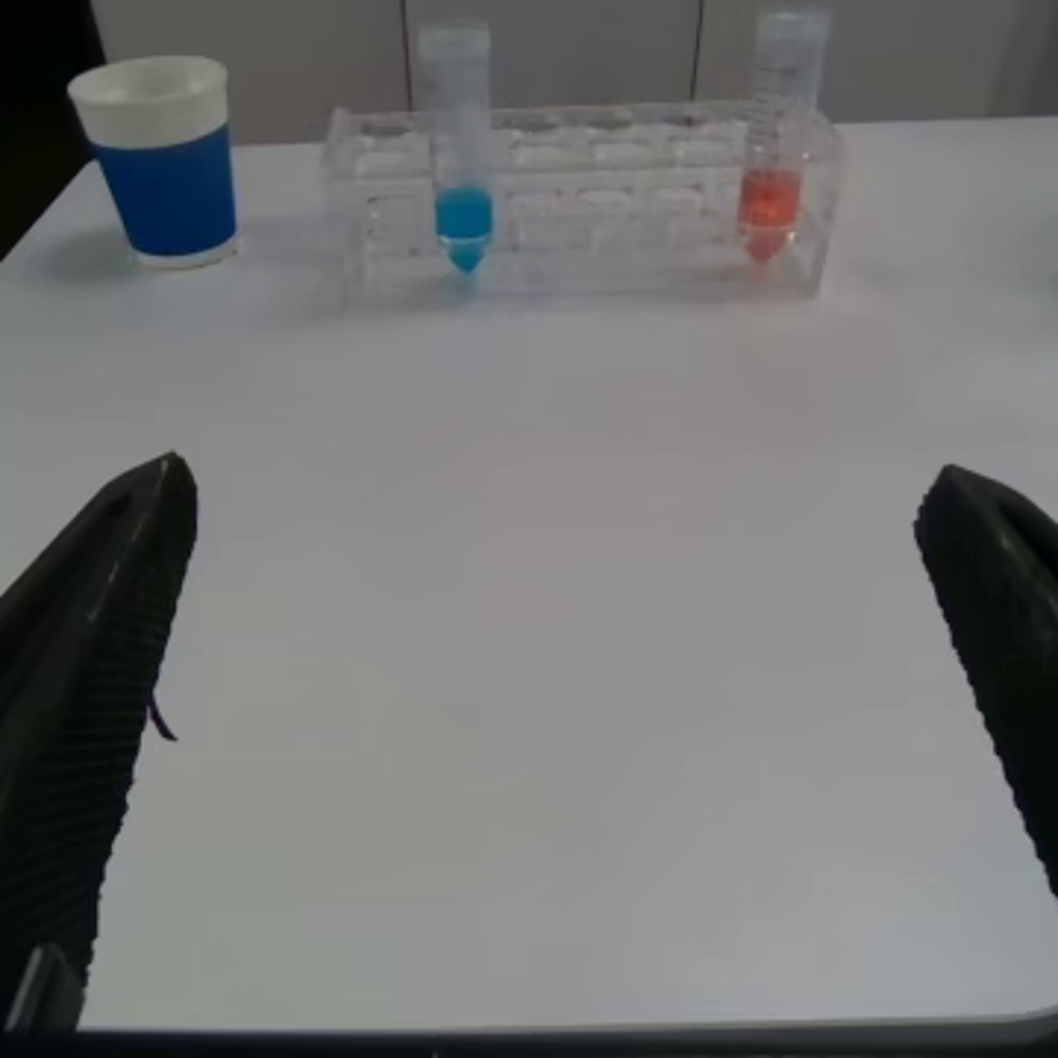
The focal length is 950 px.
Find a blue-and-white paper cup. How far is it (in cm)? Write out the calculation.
Location: (148, 101)
Edge pixels: (145, 60), (160, 265)
Span in pixels = sqrt((160 - 145)**2 + (265 - 60)**2) = 206 px
Physical span ~ 10.6 cm
Distance = focal length * physical span / span in pixels = 950 * 10.6 / 206 = 48.9 cm
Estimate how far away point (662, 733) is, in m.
0.28
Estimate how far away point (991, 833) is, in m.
0.25
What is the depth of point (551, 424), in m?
0.39
